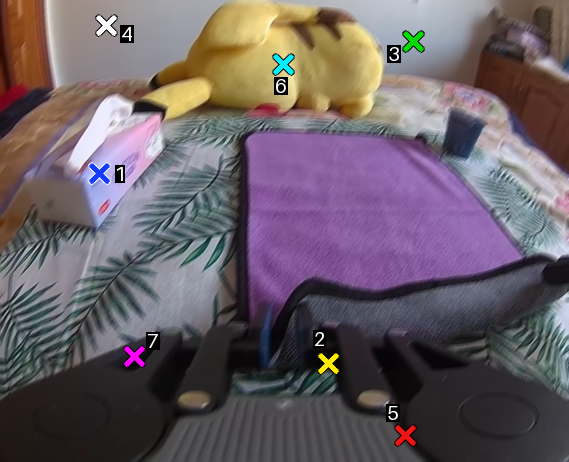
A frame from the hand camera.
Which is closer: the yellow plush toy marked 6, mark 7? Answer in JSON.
{"value": "mark 7"}

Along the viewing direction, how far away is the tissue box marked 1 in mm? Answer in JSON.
{"value_mm": 222}

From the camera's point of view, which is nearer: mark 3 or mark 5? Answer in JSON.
{"value": "mark 5"}

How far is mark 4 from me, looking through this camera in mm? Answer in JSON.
{"value_mm": 1094}

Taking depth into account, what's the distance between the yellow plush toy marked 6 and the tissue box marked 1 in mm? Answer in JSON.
{"value_mm": 393}

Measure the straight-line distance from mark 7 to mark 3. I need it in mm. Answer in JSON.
{"value_mm": 1791}

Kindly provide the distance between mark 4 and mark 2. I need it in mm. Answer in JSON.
{"value_mm": 1761}

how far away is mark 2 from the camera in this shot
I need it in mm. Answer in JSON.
{"value_mm": 93}

